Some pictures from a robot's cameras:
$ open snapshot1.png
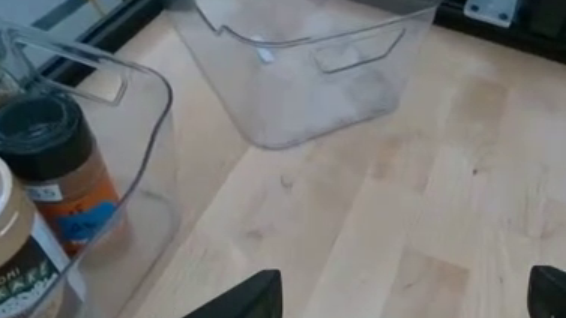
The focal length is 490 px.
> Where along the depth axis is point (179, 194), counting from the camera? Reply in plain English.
It's roughly 36.2 cm from the lens.
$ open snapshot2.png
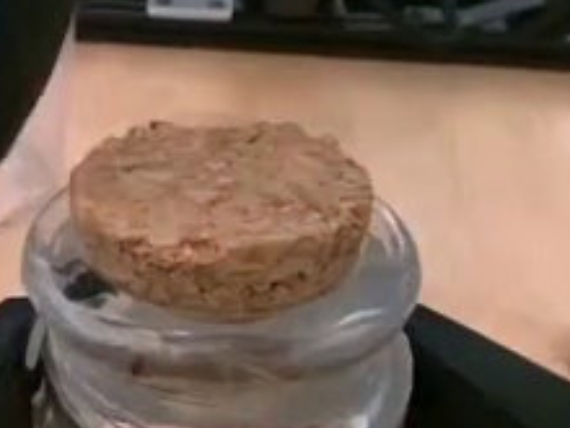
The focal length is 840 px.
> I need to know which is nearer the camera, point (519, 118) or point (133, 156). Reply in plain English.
The closer one is point (133, 156).
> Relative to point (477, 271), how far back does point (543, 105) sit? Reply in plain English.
by 10.8 cm
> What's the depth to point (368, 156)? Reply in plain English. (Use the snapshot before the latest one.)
Depth: 38.6 cm.
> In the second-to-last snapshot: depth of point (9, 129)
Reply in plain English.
Somewhere near 25.9 cm.
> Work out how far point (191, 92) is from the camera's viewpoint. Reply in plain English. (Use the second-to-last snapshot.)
I'd estimate 43.5 cm.
